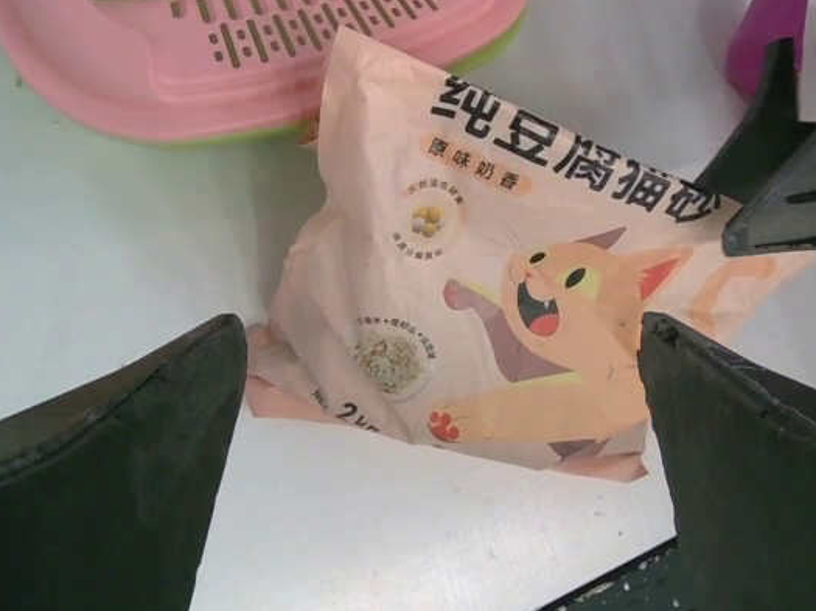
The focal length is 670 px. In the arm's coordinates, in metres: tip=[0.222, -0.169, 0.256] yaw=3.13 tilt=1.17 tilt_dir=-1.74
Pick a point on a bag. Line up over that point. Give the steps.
Bag: at (496, 243)
Going straight down, the gripper lands at: (297, 384)
Error right in the picture ≈ 0.078 m
Error up in the picture ≈ 0.062 m
Picture right, in the arm's axes = (cos(yaw), sin(yaw)) = (cos(3.13), sin(3.13)) = (-1.000, 0.012)
Picture up, in the arm's axes = (-sin(yaw), cos(yaw)) = (-0.012, -1.000)
Move = error right × picture right + error up × picture up = 0.078 × (-1.000, 0.012) + 0.062 × (-0.012, -1.000) = (-0.079, -0.061) m
Target = tip + move = (0.222, -0.169) + (-0.079, -0.061) = (0.143, -0.230) m
Distance to move = √((-0.079)² + (-0.061)²) = 0.100 m
Already lined up (within 0.02 m)? 0.100 ≥ 0.02, so no
